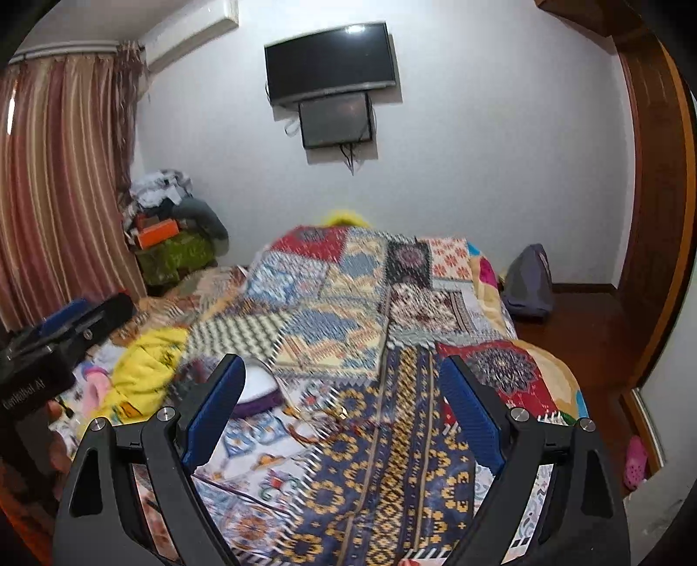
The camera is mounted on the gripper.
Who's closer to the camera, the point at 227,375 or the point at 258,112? point at 227,375
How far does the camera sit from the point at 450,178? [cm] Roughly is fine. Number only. 134
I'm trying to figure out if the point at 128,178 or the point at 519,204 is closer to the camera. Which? point at 519,204
